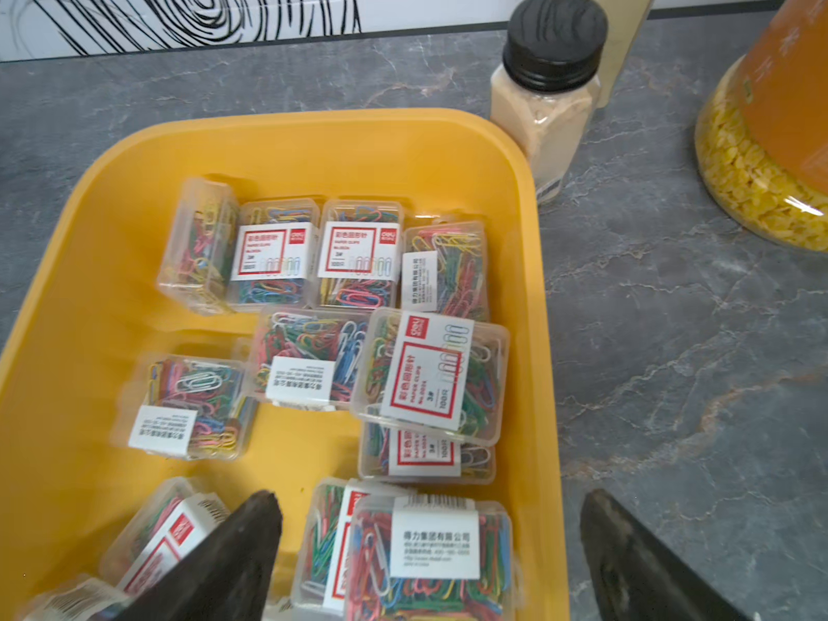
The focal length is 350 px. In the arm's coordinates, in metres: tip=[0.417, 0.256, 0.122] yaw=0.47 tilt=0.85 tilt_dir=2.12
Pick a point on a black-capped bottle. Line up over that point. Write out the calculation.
Black-capped bottle: at (545, 97)
Spot straight below the gripper: (446, 487)
Error right in the picture ≈ 0.050 m
Error up in the picture ≈ 0.153 m
Picture right, in the arm's axes = (cos(yaw), sin(yaw)) = (cos(0.47), sin(0.47)) = (0.892, 0.453)
Picture up, in the arm's axes = (-sin(yaw), cos(yaw)) = (-0.453, 0.892)
Move = error right × picture right + error up × picture up = 0.050 × (0.892, 0.453) + 0.153 × (-0.453, 0.892) = (-0.025, 0.159) m
Target = tip + move = (0.417, 0.256) + (-0.025, 0.159) = (0.392, 0.415) m
Length of the move = √((-0.025)² + 0.159²) = 0.161 m
Lined up already (within 0.02 m)? 0.161 ≥ 0.02, so no
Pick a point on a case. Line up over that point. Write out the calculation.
Case: at (428, 554)
Spot straight below the gripper: (446, 487)
Error right in the picture ≈ -0.006 m
Error up in the picture ≈ -0.021 m
Picture right, in the arm's axes = (cos(yaw), sin(yaw)) = (cos(0.47), sin(0.47)) = (0.892, 0.453)
Picture up, in the arm's axes = (-sin(yaw), cos(yaw)) = (-0.453, 0.892)
Move = error right × picture right + error up × picture up = -0.006 × (0.892, 0.453) + (-0.021) × (-0.453, 0.892) = (0.004, -0.021) m
Target = tip + move = (0.417, 0.256) + (0.004, -0.021) = (0.421, 0.235) m
Length of the move = √(0.004² + (-0.021)²) = 0.021 m
Lined up already (within 0.02 m)? 0.021 ≥ 0.02, so no
